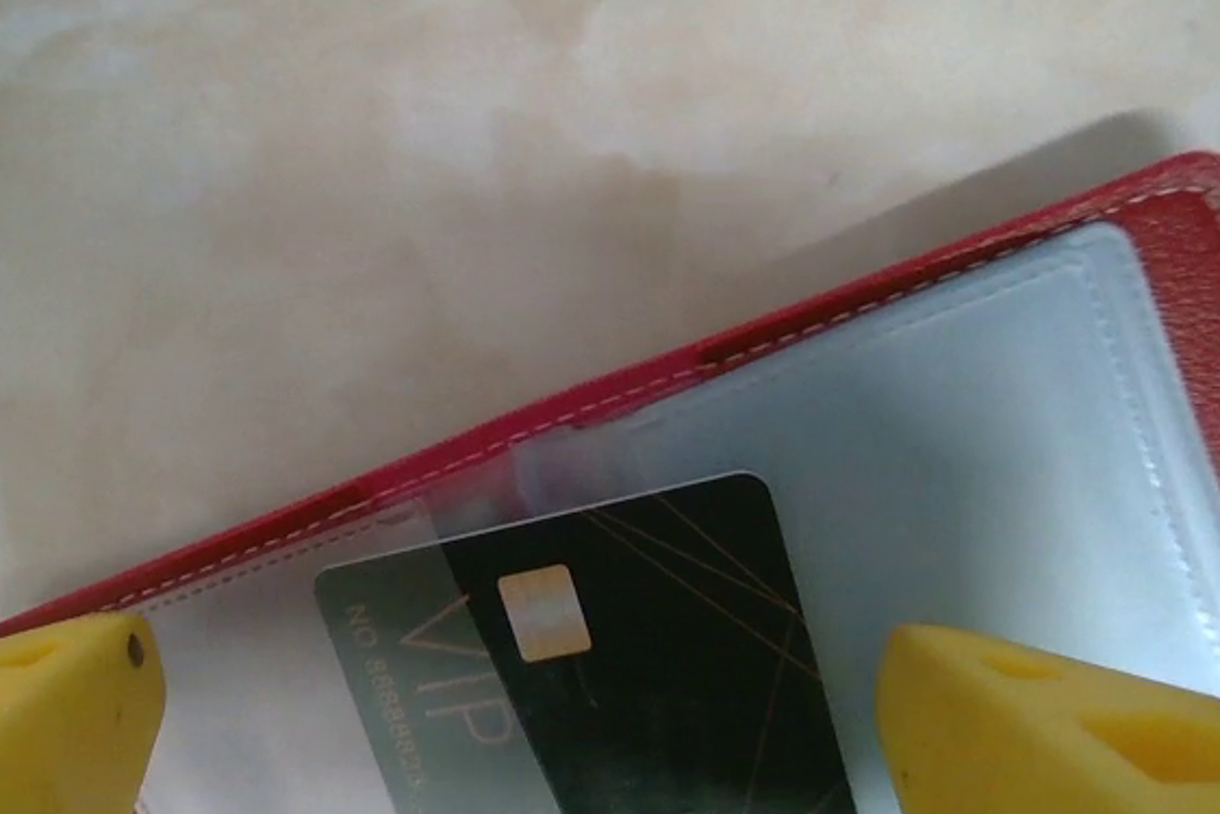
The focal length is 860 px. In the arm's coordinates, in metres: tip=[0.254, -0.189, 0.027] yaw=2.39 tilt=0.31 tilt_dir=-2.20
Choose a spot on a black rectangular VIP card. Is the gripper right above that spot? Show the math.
Black rectangular VIP card: at (634, 693)
Where the gripper would land: (520, 624)
Offset right in the image ≈ 0.015 m
Offset up in the image ≈ -0.008 m
Image right, in the arm's axes = (cos(yaw), sin(yaw)) = (cos(2.39), sin(2.39)) = (-0.731, 0.683)
Image up, in the arm's axes = (-sin(yaw), cos(yaw)) = (-0.683, -0.731)
Move = offset right · image right + offset up · image up = 0.015 · (-0.731, 0.683) + (-0.008) · (-0.683, -0.731) = (-0.006, 0.016) m
Goal = tip + move = (0.254, -0.189) + (-0.006, 0.016) = (0.248, -0.173) m
Length of the move = √((-0.006)² + 0.016²) = 0.017 m
Lined up (within 0.02 m)? 0.017 < 0.02, so yes
